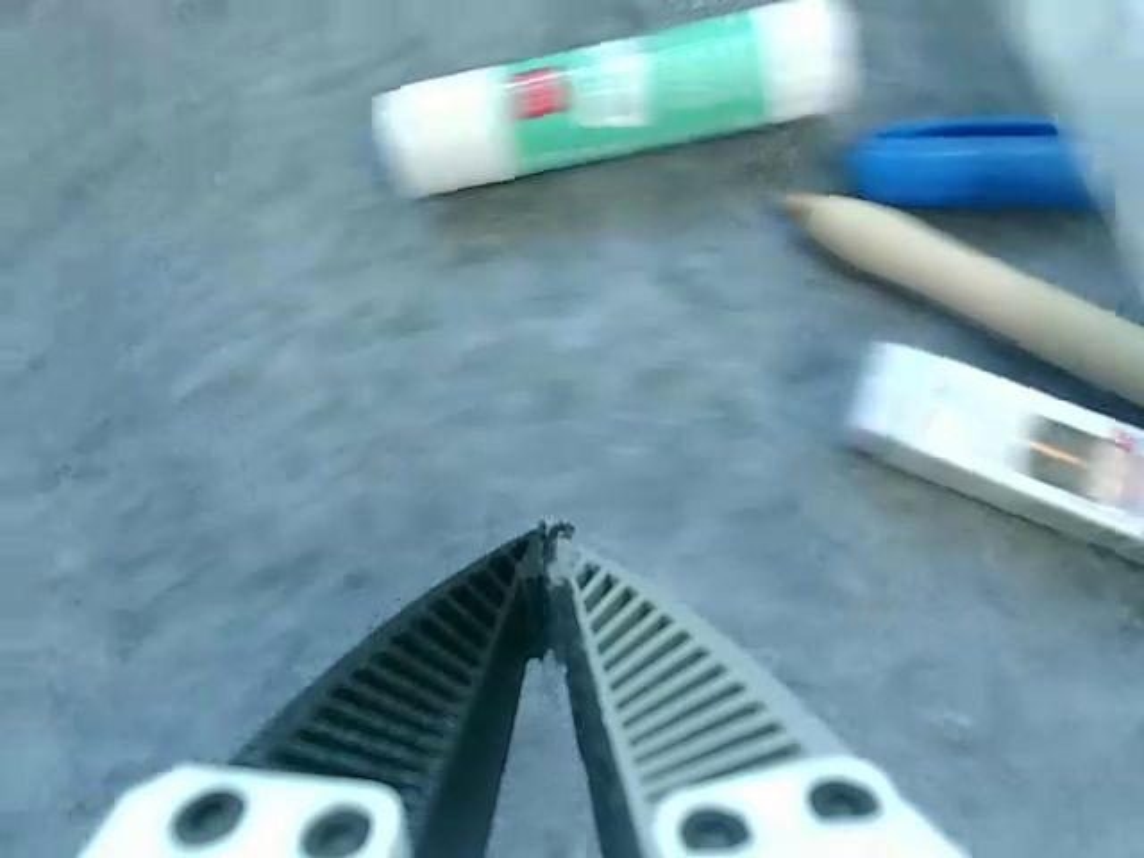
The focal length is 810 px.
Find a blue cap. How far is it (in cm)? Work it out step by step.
Position in the image: (966, 165)
Edges: (968, 120), (968, 208)
Apparent size = 208 - 120 = 88 px
Physical size: about 1.6 cm
Depth = focal length * physical size / apparent size = 810 * 1.6 / 88 = 14.7 cm
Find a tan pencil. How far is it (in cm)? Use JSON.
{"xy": [1001, 295], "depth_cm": 14.3}
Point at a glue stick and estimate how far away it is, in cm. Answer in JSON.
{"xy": [617, 86], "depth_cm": 15.2}
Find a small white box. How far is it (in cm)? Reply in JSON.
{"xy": [1001, 449], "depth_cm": 13.6}
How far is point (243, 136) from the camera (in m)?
0.17
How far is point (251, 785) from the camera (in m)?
0.07
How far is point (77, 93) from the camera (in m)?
0.18
